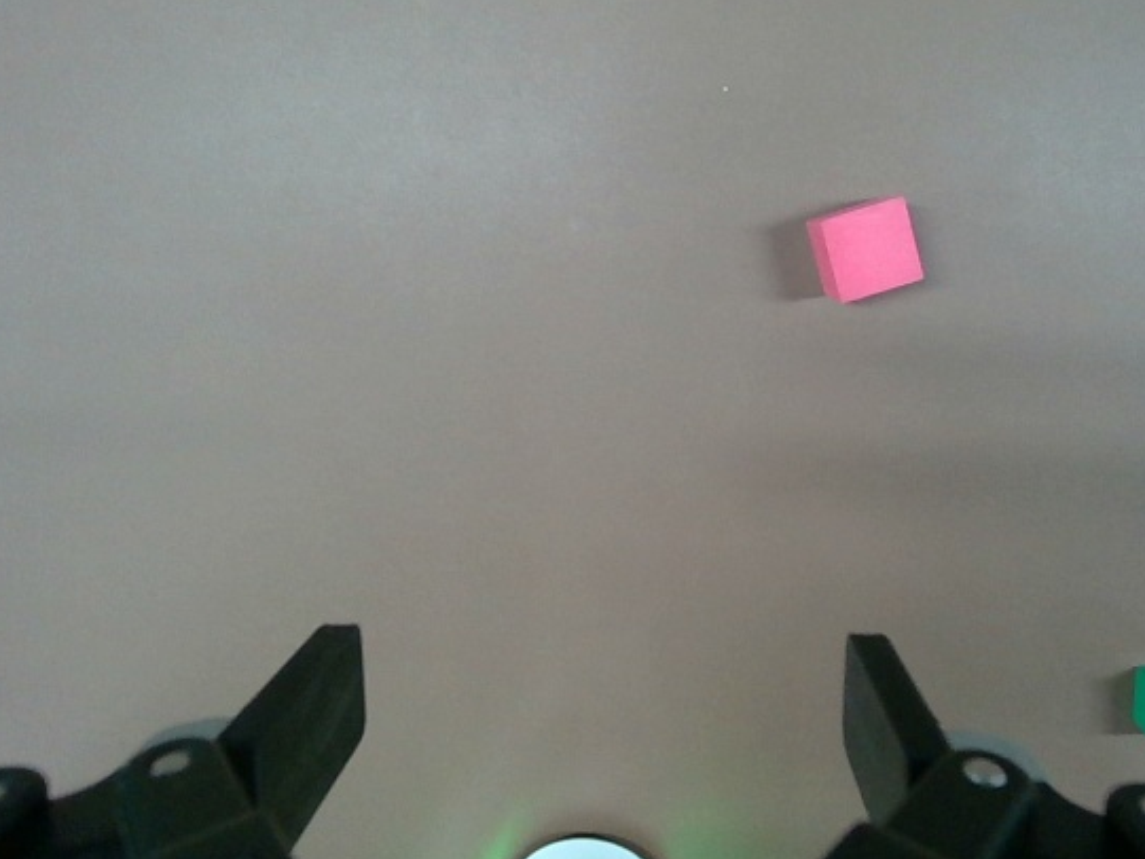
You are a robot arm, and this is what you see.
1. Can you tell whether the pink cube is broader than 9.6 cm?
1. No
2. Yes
1.
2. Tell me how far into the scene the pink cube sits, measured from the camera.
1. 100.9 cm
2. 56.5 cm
2.
